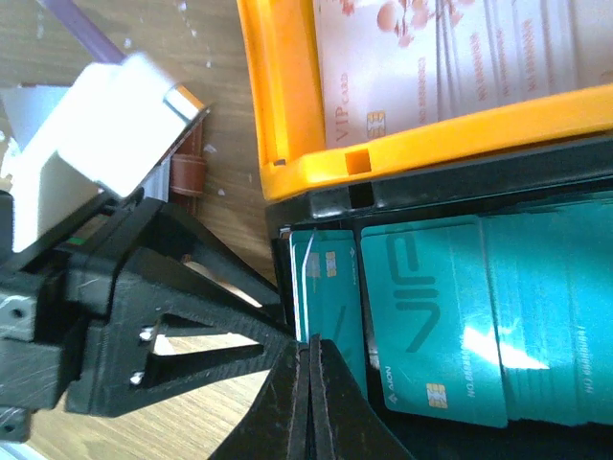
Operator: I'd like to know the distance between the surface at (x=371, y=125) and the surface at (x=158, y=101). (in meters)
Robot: about 0.097 meters
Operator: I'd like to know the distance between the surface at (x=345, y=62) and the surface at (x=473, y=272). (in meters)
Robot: about 0.111 meters
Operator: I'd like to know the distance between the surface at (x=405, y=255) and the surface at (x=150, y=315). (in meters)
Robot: about 0.107 meters
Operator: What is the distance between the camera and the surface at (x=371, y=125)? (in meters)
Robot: about 0.172 meters
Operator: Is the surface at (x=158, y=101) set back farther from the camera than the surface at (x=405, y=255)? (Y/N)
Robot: N
